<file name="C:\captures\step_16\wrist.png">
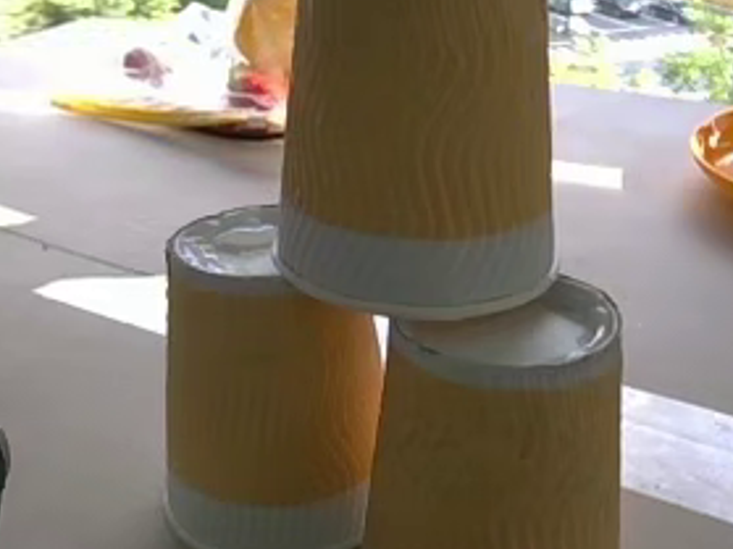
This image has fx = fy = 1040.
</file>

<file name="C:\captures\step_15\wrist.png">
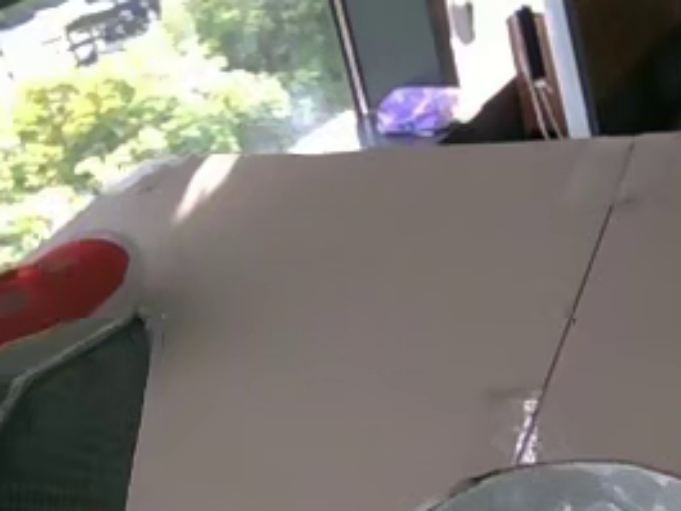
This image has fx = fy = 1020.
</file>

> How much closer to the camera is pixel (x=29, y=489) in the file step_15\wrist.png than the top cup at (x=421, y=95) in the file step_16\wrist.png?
14.2 cm
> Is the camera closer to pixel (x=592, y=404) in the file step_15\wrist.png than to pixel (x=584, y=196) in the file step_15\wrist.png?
Yep
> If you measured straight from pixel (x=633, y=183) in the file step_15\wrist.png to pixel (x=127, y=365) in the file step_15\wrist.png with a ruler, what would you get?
53.4 cm
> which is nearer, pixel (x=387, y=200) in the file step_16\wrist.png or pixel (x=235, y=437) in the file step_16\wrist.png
Pixel (x=387, y=200) in the file step_16\wrist.png
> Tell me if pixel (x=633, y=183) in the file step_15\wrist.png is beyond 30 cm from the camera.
Yep
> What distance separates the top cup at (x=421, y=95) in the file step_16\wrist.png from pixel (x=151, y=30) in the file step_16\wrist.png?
69.9 cm
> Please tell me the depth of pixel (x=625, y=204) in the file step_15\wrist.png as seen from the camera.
56.8 cm
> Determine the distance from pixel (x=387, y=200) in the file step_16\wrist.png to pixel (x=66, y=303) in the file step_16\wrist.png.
25.5 cm
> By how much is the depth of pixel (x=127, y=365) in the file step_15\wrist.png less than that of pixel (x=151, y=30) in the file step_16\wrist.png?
77.3 cm
